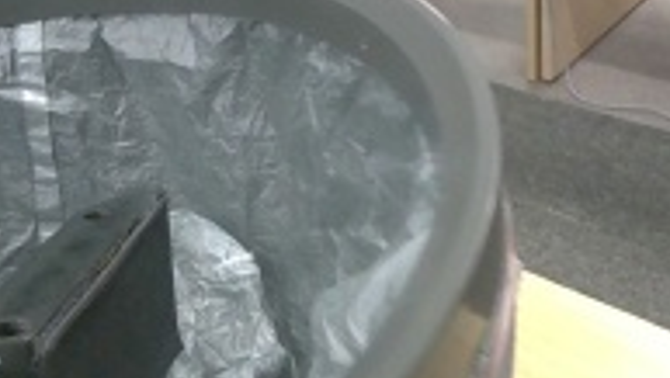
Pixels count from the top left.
Prompt: Find the depth of the point at x=307, y=202. Tell me briefly.
Response: Looks like 254 mm.

Prompt: If I'm looking through this camera, how far away is the point at x=39, y=237? Tell me briefly.
Response: That's 285 mm.

Prompt: How far into the scene is the point at x=189, y=29, counting from the camera? Tell me briefly.
Response: It's 258 mm away.

Prompt: Depth reading at the point at x=32, y=310? Tell me briefly.
Response: 73 mm.

Prompt: How far off is the point at x=477, y=251 from whoever took this picture? Tell me briefly.
Response: Maybe 122 mm.

